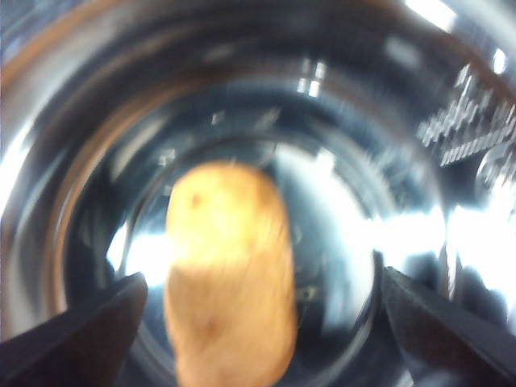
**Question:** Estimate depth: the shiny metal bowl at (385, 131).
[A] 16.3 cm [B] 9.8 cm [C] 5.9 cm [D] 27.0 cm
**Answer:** A

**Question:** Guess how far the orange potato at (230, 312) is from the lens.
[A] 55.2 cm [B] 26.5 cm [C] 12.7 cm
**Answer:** C

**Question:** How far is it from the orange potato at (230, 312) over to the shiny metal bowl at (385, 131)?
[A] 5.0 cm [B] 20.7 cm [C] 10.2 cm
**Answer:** C

